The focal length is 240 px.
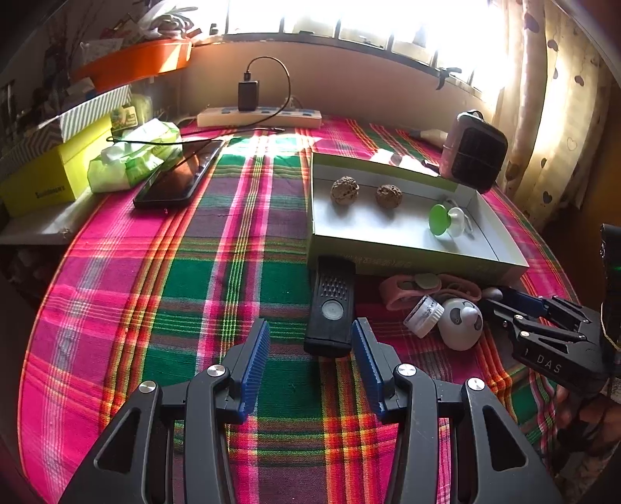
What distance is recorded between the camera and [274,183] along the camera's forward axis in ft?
0.85

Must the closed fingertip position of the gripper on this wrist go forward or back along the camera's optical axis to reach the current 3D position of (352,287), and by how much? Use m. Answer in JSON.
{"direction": "forward", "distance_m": 0.023}

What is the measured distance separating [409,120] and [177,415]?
0.74 meters

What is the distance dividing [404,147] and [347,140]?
0.448ft

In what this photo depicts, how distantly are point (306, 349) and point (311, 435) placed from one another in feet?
0.17

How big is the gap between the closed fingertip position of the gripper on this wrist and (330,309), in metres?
0.02

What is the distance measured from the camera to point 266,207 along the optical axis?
22.9cm

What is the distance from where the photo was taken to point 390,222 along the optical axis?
238 mm

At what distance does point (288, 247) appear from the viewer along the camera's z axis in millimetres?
196

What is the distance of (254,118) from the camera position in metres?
0.40

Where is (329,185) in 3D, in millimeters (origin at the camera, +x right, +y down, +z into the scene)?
(22, -91, 267)

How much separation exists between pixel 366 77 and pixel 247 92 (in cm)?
31.5

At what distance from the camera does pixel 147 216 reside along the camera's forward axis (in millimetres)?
203

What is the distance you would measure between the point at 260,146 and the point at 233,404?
0.35m

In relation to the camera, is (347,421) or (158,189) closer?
(347,421)

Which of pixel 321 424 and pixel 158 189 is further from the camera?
pixel 158 189

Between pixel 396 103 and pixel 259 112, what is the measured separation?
14.69 inches

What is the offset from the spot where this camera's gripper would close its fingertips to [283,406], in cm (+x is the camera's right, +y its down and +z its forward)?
(-1.5, 4.6, -1.3)

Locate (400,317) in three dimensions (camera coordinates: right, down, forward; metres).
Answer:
(0.067, 0.040, 0.166)

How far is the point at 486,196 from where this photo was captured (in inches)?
14.29

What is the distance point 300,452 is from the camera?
10.0 centimetres

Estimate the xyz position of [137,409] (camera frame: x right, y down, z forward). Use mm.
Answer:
(-56, 47, 51)

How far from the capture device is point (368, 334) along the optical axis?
101 millimetres

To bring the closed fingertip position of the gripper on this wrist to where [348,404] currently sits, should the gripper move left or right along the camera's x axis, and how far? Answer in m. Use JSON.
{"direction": "right", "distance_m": 0.022}

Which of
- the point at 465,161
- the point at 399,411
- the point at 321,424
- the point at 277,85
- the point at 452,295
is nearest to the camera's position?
the point at 399,411

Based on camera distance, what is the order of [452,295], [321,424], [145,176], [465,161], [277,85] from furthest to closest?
[277,85], [465,161], [145,176], [452,295], [321,424]

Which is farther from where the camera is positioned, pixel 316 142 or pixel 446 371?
pixel 316 142
